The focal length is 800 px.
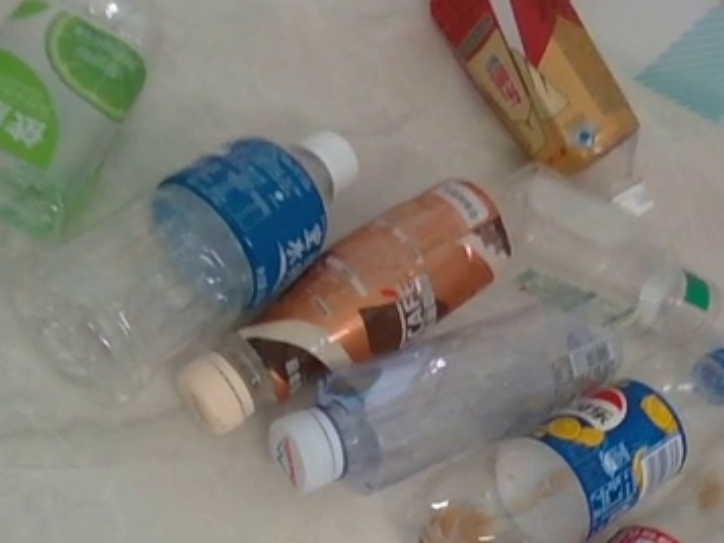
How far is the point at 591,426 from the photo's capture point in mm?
361

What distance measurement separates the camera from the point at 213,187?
321mm

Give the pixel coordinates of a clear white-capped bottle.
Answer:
[453,398]

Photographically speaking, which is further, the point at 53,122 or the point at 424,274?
the point at 424,274

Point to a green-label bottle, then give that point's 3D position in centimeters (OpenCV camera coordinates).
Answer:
(27, 114), at (-12.3, -5.8, 30.6)

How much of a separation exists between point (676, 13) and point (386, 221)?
12.20 inches

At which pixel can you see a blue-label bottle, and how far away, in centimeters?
(220, 236), 31.5 centimeters

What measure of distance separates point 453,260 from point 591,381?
0.094 m

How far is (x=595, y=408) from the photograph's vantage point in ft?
1.222

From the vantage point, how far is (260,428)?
13.87 inches

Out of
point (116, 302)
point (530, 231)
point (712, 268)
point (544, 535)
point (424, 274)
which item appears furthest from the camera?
point (712, 268)

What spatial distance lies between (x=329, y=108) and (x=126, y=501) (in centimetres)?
23.4

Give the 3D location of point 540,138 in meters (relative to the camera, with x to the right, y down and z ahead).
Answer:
(0.105, -0.078, 0.464)

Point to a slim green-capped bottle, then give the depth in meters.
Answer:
(615, 266), 0.424 meters

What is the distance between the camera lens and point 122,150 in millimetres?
382

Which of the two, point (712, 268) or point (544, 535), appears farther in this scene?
point (712, 268)

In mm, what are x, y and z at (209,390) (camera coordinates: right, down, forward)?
(-60, 47, 320)

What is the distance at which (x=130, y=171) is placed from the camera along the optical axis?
380mm

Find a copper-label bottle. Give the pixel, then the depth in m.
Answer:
(372, 286), 0.344 m

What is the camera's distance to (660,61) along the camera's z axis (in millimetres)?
577

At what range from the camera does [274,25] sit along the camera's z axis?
1.487 feet
